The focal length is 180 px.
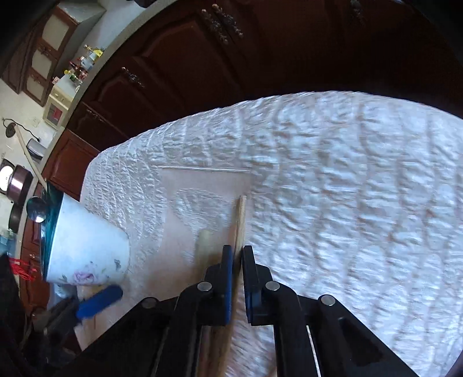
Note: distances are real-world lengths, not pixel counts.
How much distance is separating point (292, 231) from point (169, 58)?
690mm

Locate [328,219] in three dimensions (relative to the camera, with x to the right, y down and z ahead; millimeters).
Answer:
(60, 9, 102)

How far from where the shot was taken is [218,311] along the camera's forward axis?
69 millimetres

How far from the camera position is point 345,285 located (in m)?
0.092

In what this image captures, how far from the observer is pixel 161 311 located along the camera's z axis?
6.4 cm

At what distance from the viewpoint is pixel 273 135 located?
10.7 centimetres

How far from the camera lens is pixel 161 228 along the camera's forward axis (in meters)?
0.180

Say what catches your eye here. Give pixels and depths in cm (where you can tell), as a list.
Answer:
- blurred pale stick (206, 241): 15.0 cm
- cup (87, 241): 14.6 cm
- metal spoon (36, 210)

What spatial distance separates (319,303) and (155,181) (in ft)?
0.608

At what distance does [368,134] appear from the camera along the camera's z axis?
0.077 m

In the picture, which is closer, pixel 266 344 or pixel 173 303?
pixel 173 303

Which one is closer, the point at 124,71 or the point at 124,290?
the point at 124,290

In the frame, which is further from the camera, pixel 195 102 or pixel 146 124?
pixel 146 124

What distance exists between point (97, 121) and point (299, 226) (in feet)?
3.789

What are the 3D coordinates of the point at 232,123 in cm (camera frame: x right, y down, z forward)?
(0.0, -6.1, 12.2)

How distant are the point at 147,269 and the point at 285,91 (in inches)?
27.13

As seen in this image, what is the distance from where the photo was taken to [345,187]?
0.303 feet

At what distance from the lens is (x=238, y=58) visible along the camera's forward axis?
0.445 metres
